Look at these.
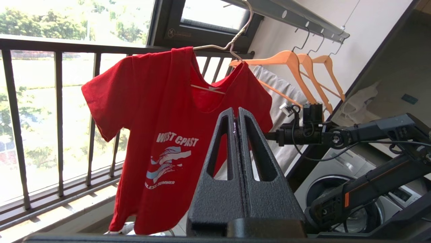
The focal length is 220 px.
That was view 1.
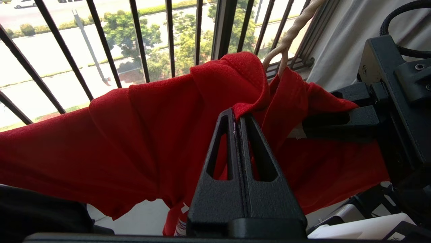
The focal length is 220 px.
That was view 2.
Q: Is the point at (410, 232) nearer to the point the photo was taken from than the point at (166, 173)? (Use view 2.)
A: no
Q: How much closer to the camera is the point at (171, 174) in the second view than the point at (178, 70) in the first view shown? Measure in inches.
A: 10.8
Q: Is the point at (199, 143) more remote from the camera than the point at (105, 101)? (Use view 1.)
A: yes
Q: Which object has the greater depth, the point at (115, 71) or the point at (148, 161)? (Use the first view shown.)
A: point at (148, 161)
